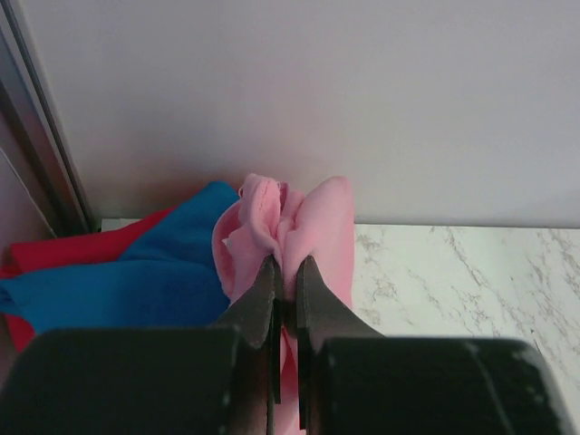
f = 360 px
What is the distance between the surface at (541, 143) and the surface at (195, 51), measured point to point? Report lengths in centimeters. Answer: 36.2
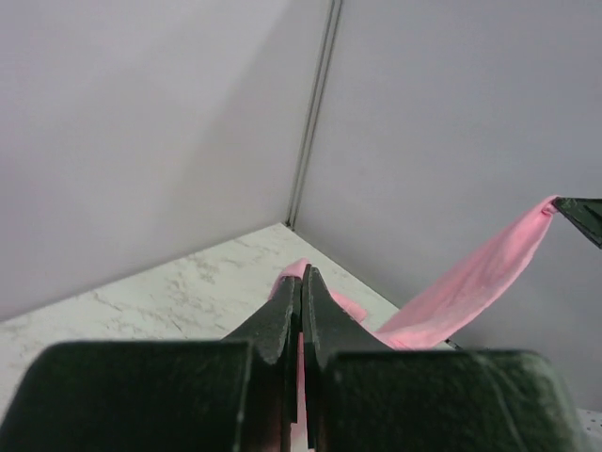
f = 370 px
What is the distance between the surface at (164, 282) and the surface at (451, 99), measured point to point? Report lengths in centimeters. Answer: 84.3
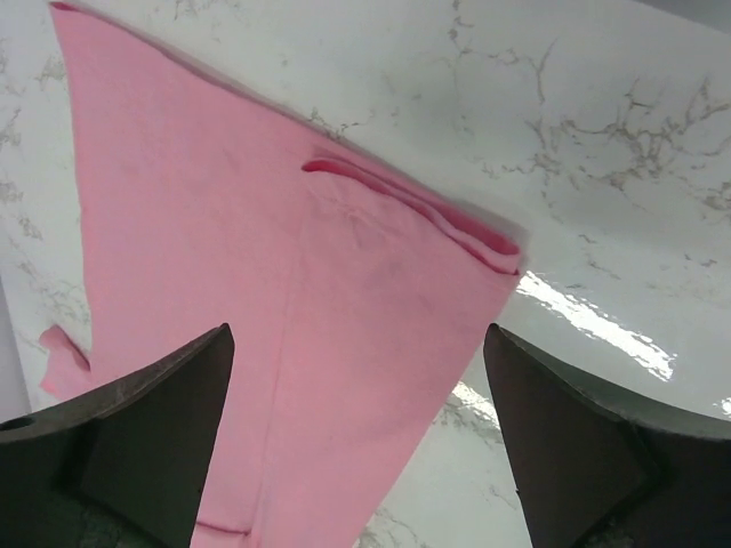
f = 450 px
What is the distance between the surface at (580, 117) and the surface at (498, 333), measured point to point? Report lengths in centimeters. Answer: 8.9
